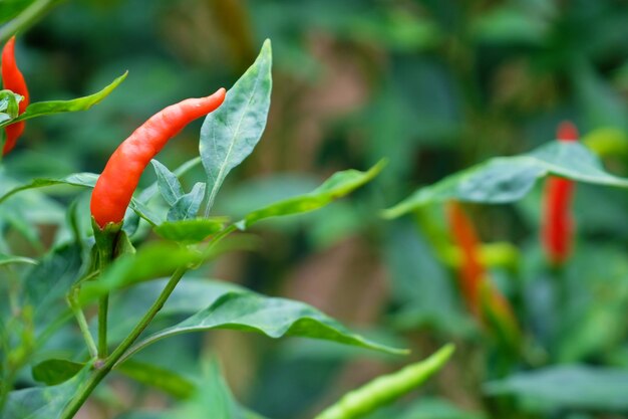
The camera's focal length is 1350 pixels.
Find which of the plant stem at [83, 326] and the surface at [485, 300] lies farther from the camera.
That's the surface at [485, 300].

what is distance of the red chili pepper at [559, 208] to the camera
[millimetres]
Roughly 571 mm.

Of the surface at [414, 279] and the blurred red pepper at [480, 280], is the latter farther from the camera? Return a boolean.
False

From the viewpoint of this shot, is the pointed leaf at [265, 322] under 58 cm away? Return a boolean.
True

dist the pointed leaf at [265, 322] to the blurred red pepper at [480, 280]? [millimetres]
About 223 mm, straight-line.

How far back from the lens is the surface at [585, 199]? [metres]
Estimated at 0.782 m.

